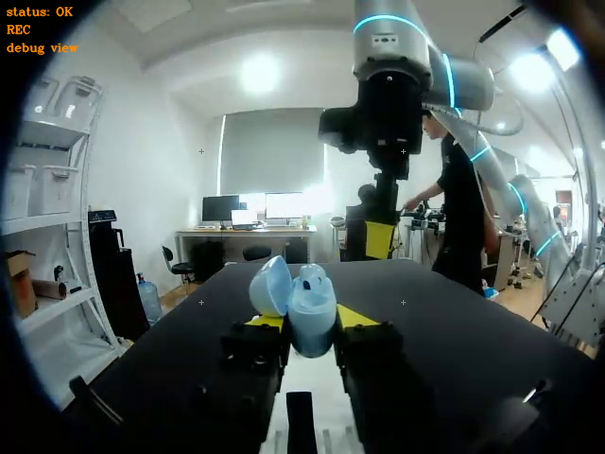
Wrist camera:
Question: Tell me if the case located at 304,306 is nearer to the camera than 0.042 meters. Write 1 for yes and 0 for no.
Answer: 0

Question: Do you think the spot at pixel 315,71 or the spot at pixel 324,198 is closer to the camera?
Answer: The spot at pixel 315,71.

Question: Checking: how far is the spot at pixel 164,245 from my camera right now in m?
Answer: Around 1.80 meters.

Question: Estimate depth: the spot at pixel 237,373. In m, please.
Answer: Around 0.06 meters.

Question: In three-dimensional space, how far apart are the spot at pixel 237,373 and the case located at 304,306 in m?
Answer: Around 0.05 meters.

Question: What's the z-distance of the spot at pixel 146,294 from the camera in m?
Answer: Around 1.12 meters.

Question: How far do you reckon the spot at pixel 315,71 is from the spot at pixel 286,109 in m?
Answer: Around 0.97 meters.

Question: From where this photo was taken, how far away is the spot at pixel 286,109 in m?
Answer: Around 2.55 meters.

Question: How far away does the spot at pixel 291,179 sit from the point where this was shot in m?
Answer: Around 2.64 meters.

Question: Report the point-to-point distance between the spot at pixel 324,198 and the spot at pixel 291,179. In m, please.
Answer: Around 0.52 meters.

